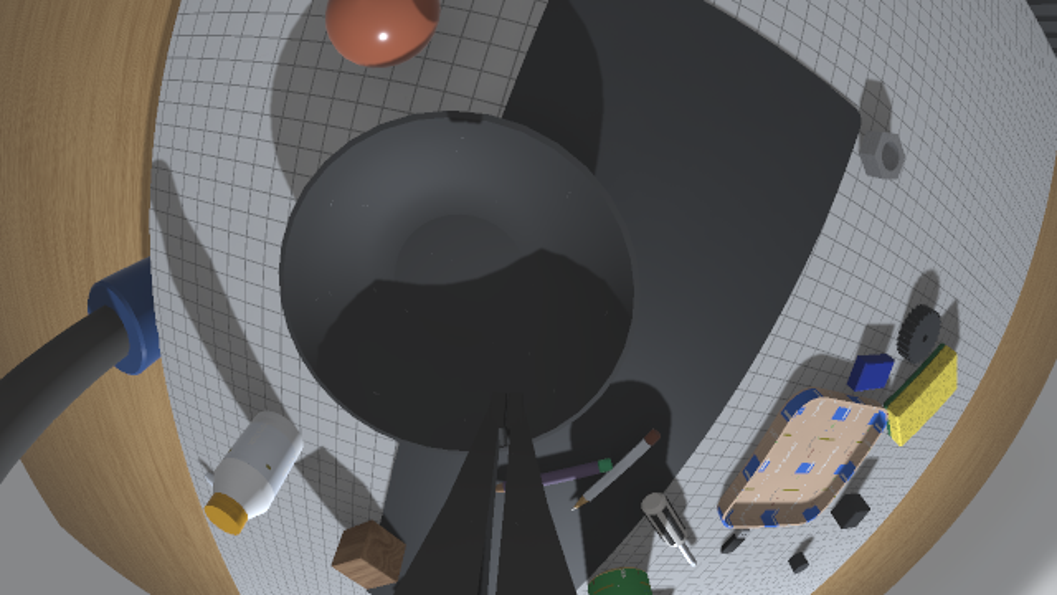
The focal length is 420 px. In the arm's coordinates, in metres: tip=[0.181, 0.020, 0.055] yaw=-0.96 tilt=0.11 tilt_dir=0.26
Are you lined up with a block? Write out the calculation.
Block: at (369, 556)
Spot straight below the gripper: (511, 312)
Offset right in the image ~ -0.124 m
Offset up in the image ~ -0.214 m
Image right, in the arm's axes = (cos(yaw), sin(yaw)) = (cos(-0.96), sin(-0.96)) = (0.574, -0.819)
Image up, in the arm's axes = (-sin(yaw), cos(yaw)) = (0.819, 0.574)
Move = offset right * image right + offset up * image up = -0.124 * (0.574, -0.819) + (-0.214) * (0.819, 0.574) = (-0.246, -0.021) m
Goal = tip + move = (0.181, 0.020) + (-0.246, -0.021) = (-0.065, -0.001) m
Distance to move = sqrt((-0.246)**2 + (-0.021)**2) = 0.247 m
Lined up (within 0.02 m)? 0.247 >= 0.02, so no
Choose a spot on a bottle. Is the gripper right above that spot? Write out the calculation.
Bottle: at (253, 471)
Spot straight below the gripper: (511, 312)
Offset right in the image ~ -0.178 m
Offset up in the image ~ -0.097 m
Image right, in the arm's axes = (cos(yaw), sin(yaw)) = (cos(-0.96), sin(-0.96)) = (0.574, -0.819)
Image up, in the arm's axes = (-sin(yaw), cos(yaw)) = (0.819, 0.574)
Move = offset right * image right + offset up * image up = -0.178 * (0.574, -0.819) + (-0.097) * (0.819, 0.574) = (-0.182, 0.090) m
Goal = tip + move = (0.181, 0.020) + (-0.182, 0.090) = (-0.001, 0.110) m
Distance to move = sqrt((-0.182)**2 + 0.090**2) = 0.203 m
Lined up (within 0.02 m)? 0.203 >= 0.02, so no
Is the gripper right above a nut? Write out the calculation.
Nut: at (891, 154)
Spot straight below the gripper: (511, 312)
Offset right in the image ~ 0.265 m
Offset up in the image ~ 0.120 m
Image right, in the arm's axes = (cos(yaw), sin(yaw)) = (cos(-0.96), sin(-0.96)) = (0.574, -0.819)
Image up, in the arm's axes = (-sin(yaw), cos(yaw)) = (0.819, 0.574)
Move = offset right * image right + offset up * image up = 0.265 * (0.574, -0.819) + 0.120 * (0.819, 0.574) = (0.250, -0.148) m
Goal = tip + move = (0.181, 0.020) + (0.250, -0.148) = (0.431, -0.128) m
Distance to move = sqrt(0.250**2 + (-0.148)**2) = 0.291 m
Lined up (within 0.02 m)? 0.291 >= 0.02, so no
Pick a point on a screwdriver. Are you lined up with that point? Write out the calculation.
Screwdriver: at (666, 523)
Spot straight below the gripper: (511, 312)
Offset right in the image ~ 0.127 m
Offset up in the image ~ -0.185 m
Image right, in the arm's axes = (cos(yaw), sin(yaw)) = (cos(-0.96), sin(-0.96)) = (0.574, -0.819)
Image up, in the arm's axes = (-sin(yaw), cos(yaw)) = (0.819, 0.574)
Move = offset right * image right + offset up * image up = 0.127 * (0.574, -0.819) + (-0.185) * (0.819, 0.574) = (-0.079, -0.210) m
Goal = tip + move = (0.181, 0.020) + (-0.079, -0.210) = (0.102, -0.190) m
Distance to move = sqrt((-0.079)**2 + (-0.210)**2) = 0.224 m
Lined up (within 0.02 m)? 0.224 >= 0.02, so no
